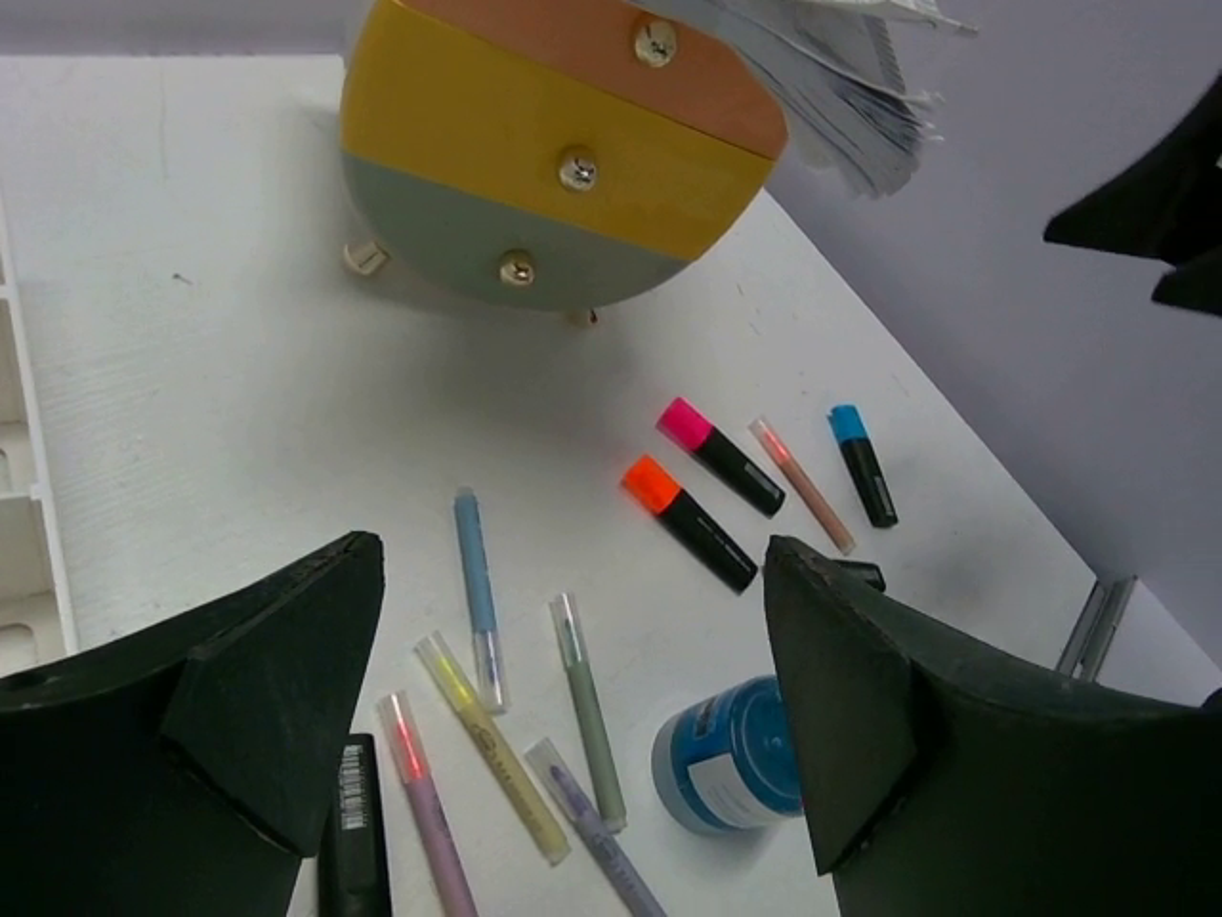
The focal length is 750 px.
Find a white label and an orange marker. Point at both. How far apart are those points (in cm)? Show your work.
White label: pixel (718, 784), depth: about 34.4 cm
Orange marker: pixel (646, 478), depth: about 47.1 cm
Difference in the image plane: about 14.1 cm
Depth difference = 47.1 - 34.4 = 12.7 cm
Distance = sqrt(difference in the image plane^2 + depth difference^2) = sqrt(14.1^2 + 12.7^2) = 19.0 cm
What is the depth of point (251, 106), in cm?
48.8
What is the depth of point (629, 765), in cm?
38.3
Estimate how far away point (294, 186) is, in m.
0.471
